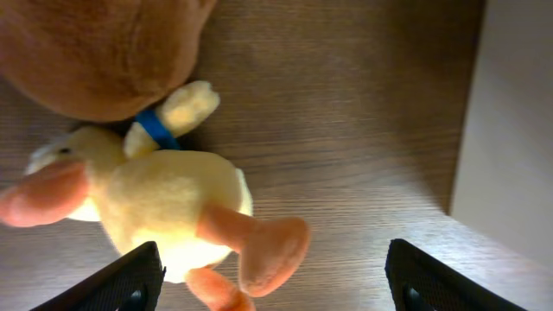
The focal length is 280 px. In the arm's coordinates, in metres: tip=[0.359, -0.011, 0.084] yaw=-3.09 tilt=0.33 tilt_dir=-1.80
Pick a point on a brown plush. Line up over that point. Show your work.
Brown plush: at (98, 54)
Spot straight below the gripper: (272, 247)
Gap right in the picture ≈ -0.063 m
Gap up in the picture ≈ 0.068 m
Picture right, in the arm's axes = (cos(yaw), sin(yaw)) = (cos(-3.09), sin(-3.09)) = (-0.999, -0.052)
Picture up, in the arm's axes = (-sin(yaw), cos(yaw)) = (0.052, -0.999)
Move = gap right × picture right + gap up × picture up = -0.063 × (-0.999, -0.052) + 0.068 × (0.052, -0.999) = (0.066, -0.065) m
Goal = tip + move = (0.359, -0.011) + (0.066, -0.065) = (0.425, -0.076) m
Length of the move = √(0.066² + (-0.065)²) = 0.093 m
Lined up already (within 0.02 m)? 0.093 ≥ 0.02, so no
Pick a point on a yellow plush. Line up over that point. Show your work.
Yellow plush: at (166, 197)
Spot straight below the gripper: (272, 247)
Gap right in the picture ≈ -0.042 m
Gap up in the picture ≈ 0.013 m
Picture right, in the arm's axes = (cos(yaw), sin(yaw)) = (cos(-3.09), sin(-3.09)) = (-0.999, -0.052)
Picture up, in the arm's axes = (-sin(yaw), cos(yaw)) = (0.052, -0.999)
Move = gap right × picture right + gap up × picture up = -0.042 × (-0.999, -0.052) + 0.013 × (0.052, -0.999) = (0.043, -0.011) m
Goal = tip + move = (0.359, -0.011) + (0.043, -0.011) = (0.402, -0.022) m
Length of the move = √(0.043² + (-0.011)²) = 0.044 m
Lined up already (within 0.02 m)? 0.044 ≥ 0.02, so no
